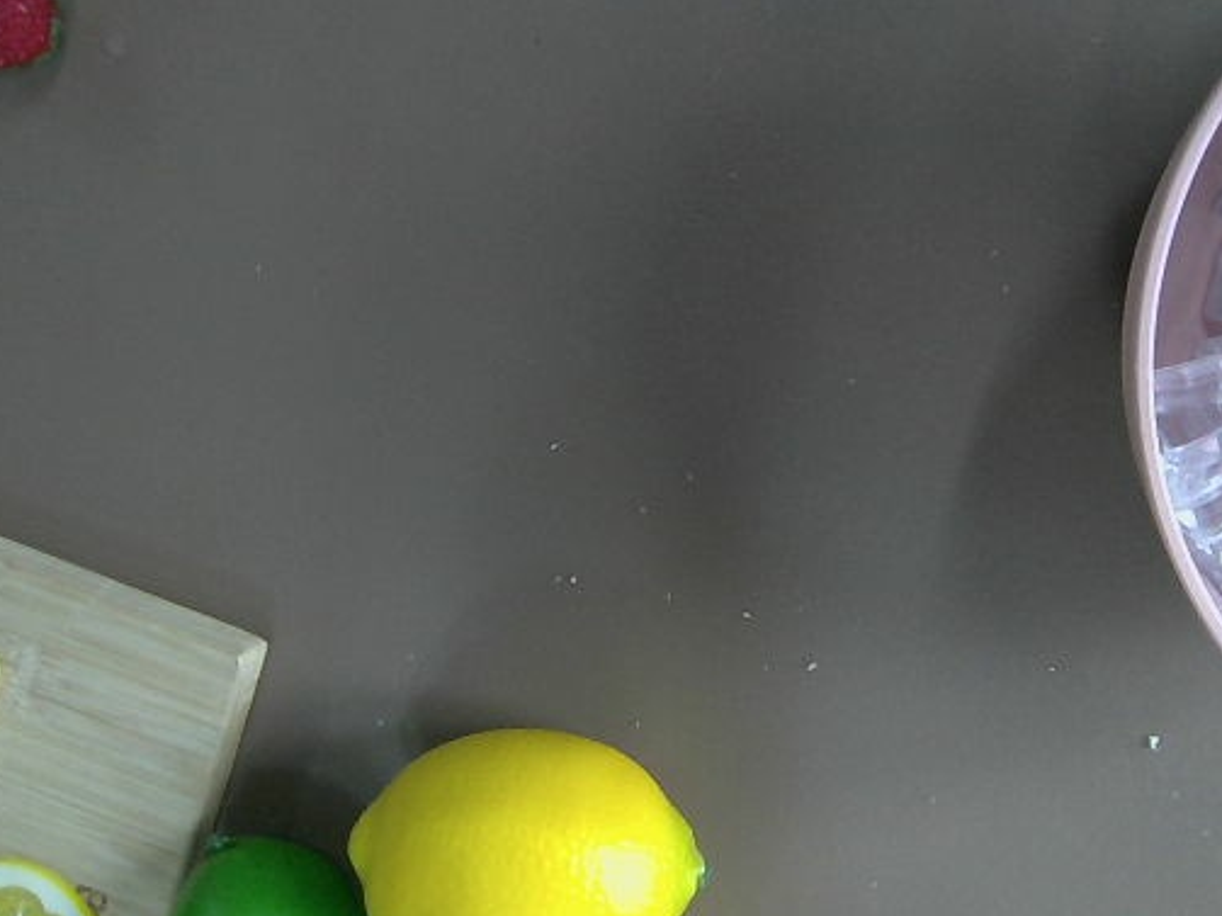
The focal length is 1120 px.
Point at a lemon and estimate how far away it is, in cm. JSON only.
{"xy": [518, 834], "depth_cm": 27.9}
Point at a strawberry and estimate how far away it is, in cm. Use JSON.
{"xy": [1, 13], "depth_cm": 30.7}
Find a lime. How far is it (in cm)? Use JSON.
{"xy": [253, 888], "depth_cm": 30.6}
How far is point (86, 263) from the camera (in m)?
0.335
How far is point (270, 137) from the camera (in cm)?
32.7
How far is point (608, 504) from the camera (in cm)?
32.9
